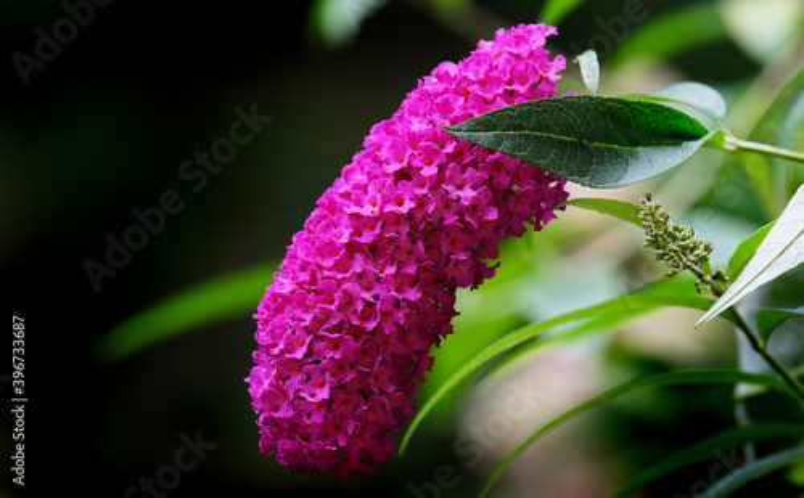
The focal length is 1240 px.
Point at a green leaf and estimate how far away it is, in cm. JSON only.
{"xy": [547, 325], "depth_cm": 37.6}
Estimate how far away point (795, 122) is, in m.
0.466
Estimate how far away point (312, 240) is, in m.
0.377
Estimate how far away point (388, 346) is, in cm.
37.3
